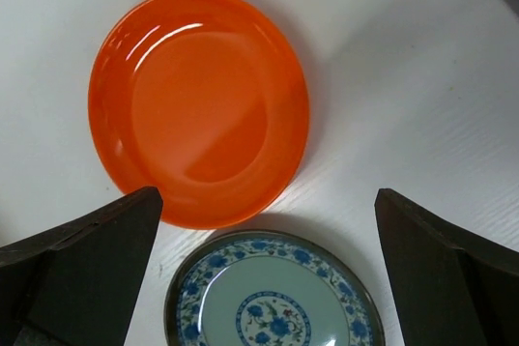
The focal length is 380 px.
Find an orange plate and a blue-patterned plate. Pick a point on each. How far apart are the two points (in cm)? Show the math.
Orange plate: at (201, 104), depth: about 24.6 cm
Blue-patterned plate: at (273, 312), depth: about 25.9 cm
Offset in the image plane: about 14.8 cm
Depth offset = 25.9 - 24.6 = 1.3 cm
Straight-line distance = sqrt(offset in the image plane^2 + depth offset^2) = sqrt(14.8^2 + 1.3^2) = 14.9 cm
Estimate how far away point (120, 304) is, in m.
0.115
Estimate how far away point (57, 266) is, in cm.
8.3
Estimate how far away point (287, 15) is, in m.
0.230
